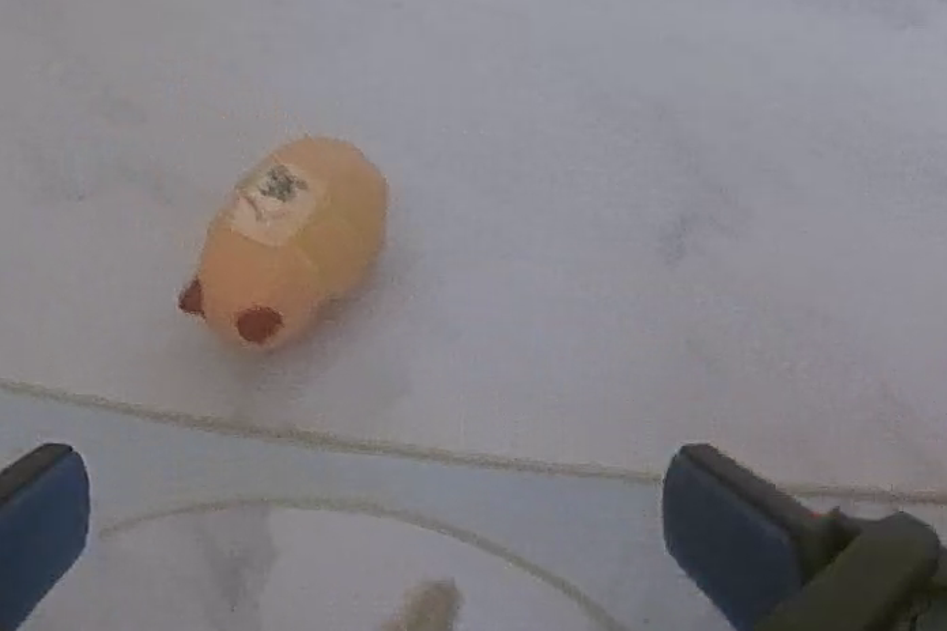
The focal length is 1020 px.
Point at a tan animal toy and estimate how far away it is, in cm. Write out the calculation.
Position in the image: (301, 234)
Opposite edges: (227, 339), (357, 151)
Apparent size = sqrt((357 - 227)**2 + (339 - 151)**2) = 229 px
Actual size ~ 7.2 cm
Distance from the camera = focal length * actual size / apparent size = 1020 * 7.2 / 229 = 32.1 cm
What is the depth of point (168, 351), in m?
0.325
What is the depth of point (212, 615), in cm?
26.5
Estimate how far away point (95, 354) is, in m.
0.325
